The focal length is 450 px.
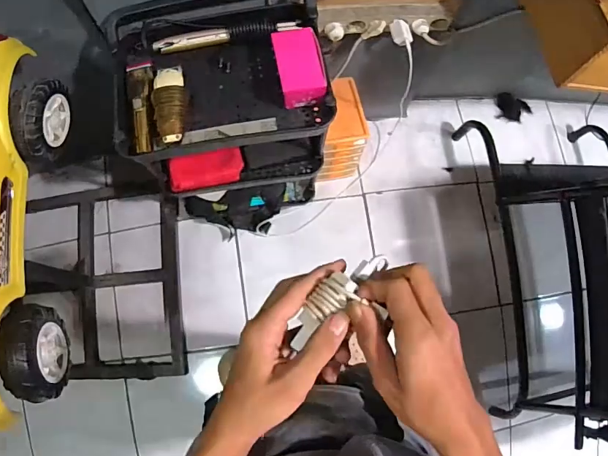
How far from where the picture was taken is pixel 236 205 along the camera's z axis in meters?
1.219

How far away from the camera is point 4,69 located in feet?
1.897

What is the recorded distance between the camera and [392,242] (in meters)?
1.337

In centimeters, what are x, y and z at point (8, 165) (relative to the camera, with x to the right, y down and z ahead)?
(-45.3, -11.3, 58.7)

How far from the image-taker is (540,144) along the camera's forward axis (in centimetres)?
141.9

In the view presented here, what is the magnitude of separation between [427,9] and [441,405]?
30.52 inches

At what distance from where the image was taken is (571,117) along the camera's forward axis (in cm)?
146.0

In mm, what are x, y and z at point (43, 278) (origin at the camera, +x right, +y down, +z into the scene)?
(-801, 137, 1213)

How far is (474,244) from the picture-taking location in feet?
4.447

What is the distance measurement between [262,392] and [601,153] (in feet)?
4.873

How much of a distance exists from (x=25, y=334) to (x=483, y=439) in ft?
1.919

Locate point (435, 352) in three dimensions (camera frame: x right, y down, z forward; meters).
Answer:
(0.086, 0.077, 0.271)

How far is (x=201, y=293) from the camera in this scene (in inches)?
49.62

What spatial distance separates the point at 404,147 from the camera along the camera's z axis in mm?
1376

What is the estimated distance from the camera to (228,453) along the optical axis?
283mm
